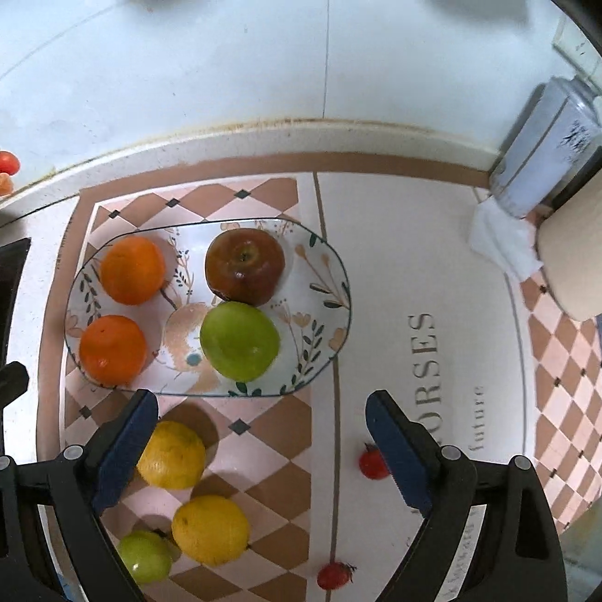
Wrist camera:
| camera depth of the patterned fruit bowl (inches) | 9.6 |
| object width the dark red-brown apple (inches) | 2.3 |
| range the dark red-brown apple at 245,262 to the patterned fruit bowl at 310,312 (inches) | 3.0 |
